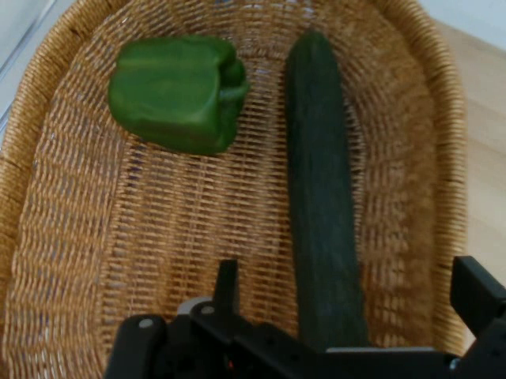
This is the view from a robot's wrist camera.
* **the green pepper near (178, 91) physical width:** 8.3 cm
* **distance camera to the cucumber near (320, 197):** 27.1 cm
